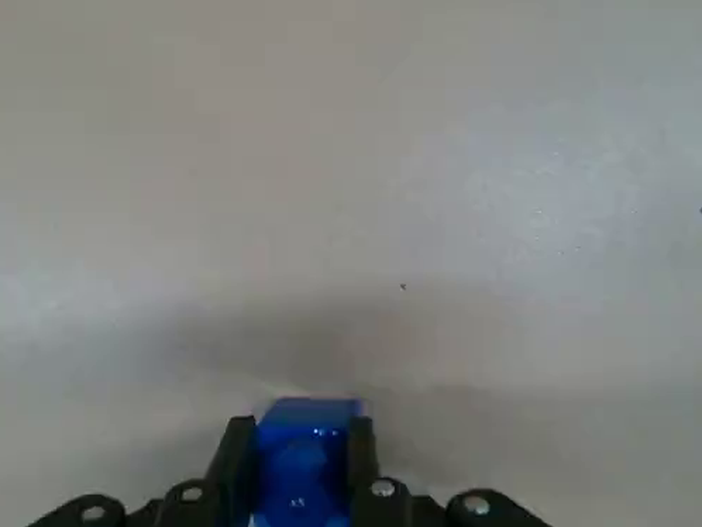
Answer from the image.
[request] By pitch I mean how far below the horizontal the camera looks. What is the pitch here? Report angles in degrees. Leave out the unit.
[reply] 83
